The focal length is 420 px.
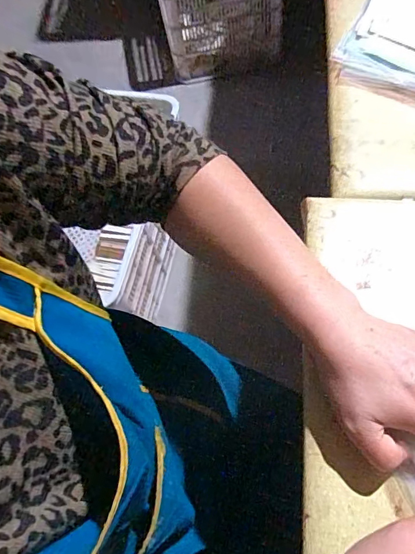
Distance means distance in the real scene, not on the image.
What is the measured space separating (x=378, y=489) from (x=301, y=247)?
0.197 meters

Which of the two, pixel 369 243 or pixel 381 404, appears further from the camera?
pixel 369 243

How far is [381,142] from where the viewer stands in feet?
1.476

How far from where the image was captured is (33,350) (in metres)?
0.266

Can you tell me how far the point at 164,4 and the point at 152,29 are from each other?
0.663m

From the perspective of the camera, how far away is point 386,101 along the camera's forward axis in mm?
480

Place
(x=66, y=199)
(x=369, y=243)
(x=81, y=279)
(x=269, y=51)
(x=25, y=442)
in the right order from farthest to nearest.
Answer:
(x=269, y=51), (x=369, y=243), (x=81, y=279), (x=66, y=199), (x=25, y=442)

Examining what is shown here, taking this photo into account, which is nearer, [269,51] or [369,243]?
[369,243]

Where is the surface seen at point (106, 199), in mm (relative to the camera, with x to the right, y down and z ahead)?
(-71, -54, 326)

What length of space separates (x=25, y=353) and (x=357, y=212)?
317 millimetres

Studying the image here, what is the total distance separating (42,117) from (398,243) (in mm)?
307

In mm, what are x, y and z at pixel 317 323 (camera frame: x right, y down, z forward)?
(84, 37, 307)

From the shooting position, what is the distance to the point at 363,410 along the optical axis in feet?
0.937

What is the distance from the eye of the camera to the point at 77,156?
29.2 centimetres

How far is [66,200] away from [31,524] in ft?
0.678

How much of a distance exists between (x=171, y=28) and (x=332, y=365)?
1460 mm

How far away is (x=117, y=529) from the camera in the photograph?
36.3 cm

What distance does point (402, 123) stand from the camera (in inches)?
18.12

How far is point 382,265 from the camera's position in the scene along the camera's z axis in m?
0.380

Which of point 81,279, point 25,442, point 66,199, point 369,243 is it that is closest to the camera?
point 25,442

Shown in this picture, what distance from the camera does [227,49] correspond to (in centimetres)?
154.9

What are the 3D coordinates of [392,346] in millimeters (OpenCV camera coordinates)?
(140, 54, 300)

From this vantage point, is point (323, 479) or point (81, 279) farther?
point (81, 279)
